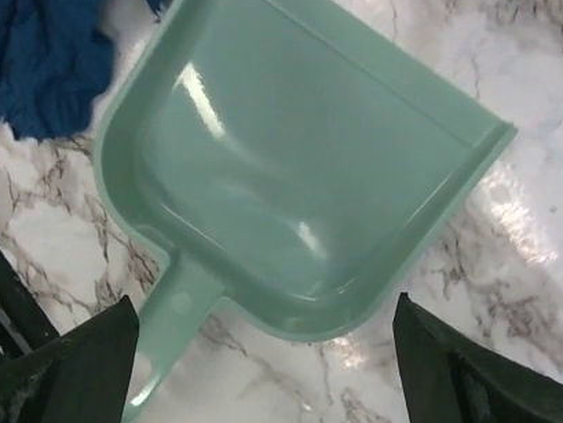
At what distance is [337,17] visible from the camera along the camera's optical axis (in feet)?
0.748

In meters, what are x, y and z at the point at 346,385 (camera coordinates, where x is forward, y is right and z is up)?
(0.257, 0.031, -0.084)

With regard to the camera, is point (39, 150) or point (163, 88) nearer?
point (163, 88)

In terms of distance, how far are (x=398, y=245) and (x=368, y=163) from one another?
0.124 ft

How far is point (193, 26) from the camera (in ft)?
0.771

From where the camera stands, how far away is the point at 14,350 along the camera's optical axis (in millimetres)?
291

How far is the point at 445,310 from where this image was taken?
24.3cm

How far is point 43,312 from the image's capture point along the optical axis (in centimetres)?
28.0

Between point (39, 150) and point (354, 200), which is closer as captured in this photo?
point (354, 200)

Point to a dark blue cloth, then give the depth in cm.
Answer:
[21,3], 23.7 cm

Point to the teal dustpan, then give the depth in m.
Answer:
(295,170), 0.241 m

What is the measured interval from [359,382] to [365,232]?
2.94 inches

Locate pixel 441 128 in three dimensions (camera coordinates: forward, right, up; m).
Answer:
(0.228, 0.067, 0.034)

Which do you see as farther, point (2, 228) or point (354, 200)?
point (2, 228)

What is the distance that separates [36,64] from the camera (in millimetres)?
241

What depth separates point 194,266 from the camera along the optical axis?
23.3 cm

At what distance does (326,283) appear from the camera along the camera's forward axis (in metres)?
0.245

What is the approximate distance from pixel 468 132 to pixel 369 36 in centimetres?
5.7

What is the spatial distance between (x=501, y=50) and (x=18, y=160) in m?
0.225
